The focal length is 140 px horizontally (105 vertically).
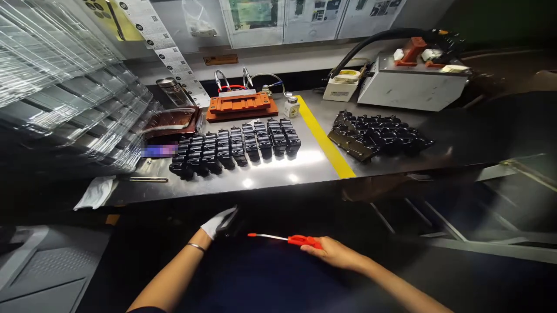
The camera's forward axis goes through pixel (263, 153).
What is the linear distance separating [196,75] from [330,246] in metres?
0.97

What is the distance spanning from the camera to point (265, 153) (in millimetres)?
463

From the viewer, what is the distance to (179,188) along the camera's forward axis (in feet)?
1.40

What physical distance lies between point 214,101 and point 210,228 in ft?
2.14

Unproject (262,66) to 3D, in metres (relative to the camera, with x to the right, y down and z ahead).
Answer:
(-0.006, -0.536, 0.632)

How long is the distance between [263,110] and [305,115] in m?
0.20

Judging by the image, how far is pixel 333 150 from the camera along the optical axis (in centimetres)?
48.4

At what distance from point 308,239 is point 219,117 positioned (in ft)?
2.16

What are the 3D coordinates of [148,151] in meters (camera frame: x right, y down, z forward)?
(-0.433, -0.013, 0.516)

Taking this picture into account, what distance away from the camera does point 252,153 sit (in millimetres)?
450

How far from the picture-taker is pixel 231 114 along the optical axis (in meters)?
0.63

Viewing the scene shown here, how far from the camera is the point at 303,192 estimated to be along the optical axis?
134.3cm

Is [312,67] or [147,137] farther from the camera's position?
[312,67]

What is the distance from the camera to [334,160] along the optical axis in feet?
1.49

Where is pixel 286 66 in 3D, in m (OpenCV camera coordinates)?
(0.104, -0.538, 0.635)

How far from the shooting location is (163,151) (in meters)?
0.53

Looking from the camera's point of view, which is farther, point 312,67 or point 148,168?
point 312,67

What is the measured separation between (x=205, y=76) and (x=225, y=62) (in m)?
0.13

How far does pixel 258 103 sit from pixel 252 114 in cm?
6.9

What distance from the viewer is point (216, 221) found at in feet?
1.47
